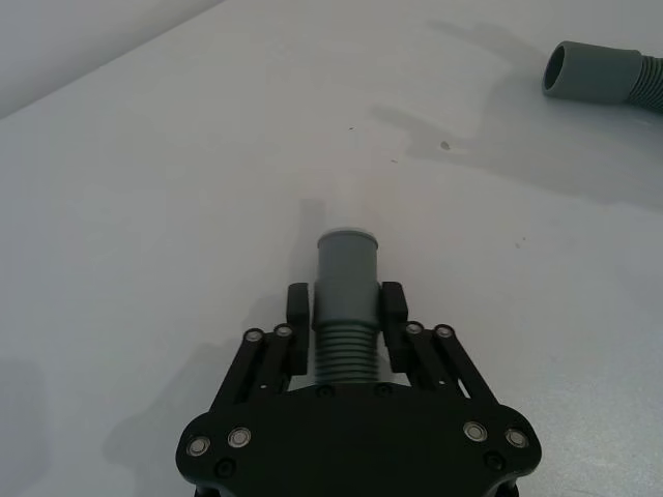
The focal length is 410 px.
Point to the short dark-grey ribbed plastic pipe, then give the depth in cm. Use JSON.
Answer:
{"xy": [346, 258], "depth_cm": 16.5}

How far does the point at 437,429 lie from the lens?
9.9 centimetres

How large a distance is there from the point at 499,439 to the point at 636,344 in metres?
0.129

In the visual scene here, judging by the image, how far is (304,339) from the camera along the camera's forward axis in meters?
0.146

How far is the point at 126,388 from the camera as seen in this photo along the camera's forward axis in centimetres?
17.1

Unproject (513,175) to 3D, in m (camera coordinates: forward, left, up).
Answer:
(0.224, -0.101, 0.041)

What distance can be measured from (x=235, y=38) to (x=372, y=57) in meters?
0.099

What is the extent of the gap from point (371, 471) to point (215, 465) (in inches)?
1.37

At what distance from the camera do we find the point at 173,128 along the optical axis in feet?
0.806

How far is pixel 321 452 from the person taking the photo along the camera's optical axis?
93 millimetres

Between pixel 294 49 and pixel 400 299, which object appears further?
pixel 294 49

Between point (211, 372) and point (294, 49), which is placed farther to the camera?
point (294, 49)

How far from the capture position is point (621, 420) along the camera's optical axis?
16.3cm

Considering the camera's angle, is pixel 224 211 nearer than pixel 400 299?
No

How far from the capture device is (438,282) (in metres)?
0.191

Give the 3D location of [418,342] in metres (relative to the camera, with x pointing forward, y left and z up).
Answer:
(0.141, -0.030, -0.032)

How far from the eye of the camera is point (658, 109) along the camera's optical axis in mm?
250

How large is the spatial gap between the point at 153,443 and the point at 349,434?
0.344 ft
